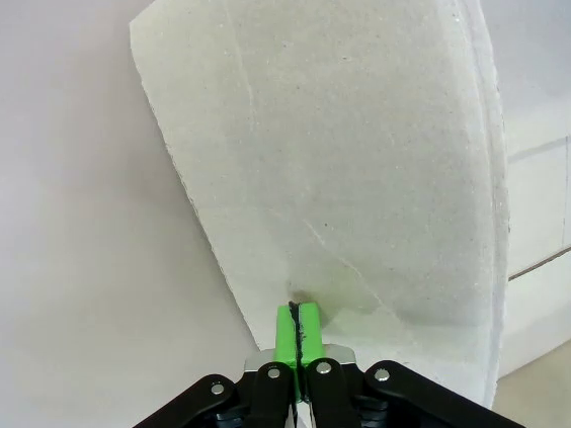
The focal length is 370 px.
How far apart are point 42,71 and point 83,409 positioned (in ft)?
0.88

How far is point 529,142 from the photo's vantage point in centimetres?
18.2

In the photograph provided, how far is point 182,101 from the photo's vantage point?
0.14 m

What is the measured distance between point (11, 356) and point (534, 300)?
0.42 meters

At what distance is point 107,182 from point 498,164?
17.5cm

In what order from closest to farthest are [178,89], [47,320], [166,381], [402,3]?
[402,3]
[178,89]
[47,320]
[166,381]

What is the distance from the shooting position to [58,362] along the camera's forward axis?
0.23 meters

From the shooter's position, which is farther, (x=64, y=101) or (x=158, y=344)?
(x=158, y=344)

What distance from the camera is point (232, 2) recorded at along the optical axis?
0.351 feet

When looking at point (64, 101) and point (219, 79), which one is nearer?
point (219, 79)

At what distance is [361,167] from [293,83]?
34mm

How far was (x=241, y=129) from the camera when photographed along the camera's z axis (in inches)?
5.21

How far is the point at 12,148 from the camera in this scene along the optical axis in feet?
0.53

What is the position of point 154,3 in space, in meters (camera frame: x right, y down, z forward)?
(-0.052, -0.085, 0.124)

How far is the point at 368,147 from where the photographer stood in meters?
0.11

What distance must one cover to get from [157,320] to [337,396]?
6.18 inches

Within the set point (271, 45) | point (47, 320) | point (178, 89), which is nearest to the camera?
point (271, 45)

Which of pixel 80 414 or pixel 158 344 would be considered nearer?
pixel 158 344

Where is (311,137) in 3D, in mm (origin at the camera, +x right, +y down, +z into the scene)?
(9, -25, 118)

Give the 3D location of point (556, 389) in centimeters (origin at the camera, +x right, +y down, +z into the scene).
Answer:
(24.7, 15.5, 23.8)

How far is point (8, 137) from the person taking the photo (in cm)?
15.8

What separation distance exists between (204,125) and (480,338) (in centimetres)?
13.5

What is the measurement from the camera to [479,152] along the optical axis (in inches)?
3.55
